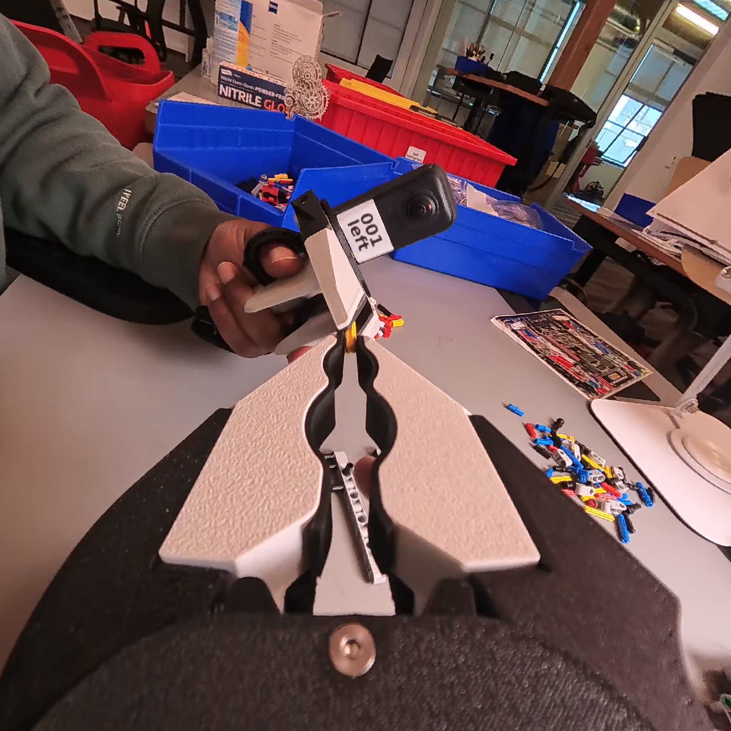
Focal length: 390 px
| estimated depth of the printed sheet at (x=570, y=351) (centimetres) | 54.2 |
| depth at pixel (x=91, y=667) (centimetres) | 4.9 |
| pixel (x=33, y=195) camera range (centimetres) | 29.3 |
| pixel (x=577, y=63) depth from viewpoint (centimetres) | 386.0 |
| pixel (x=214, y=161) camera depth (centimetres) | 56.6 |
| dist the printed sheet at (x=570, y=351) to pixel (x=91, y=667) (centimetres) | 58.5 |
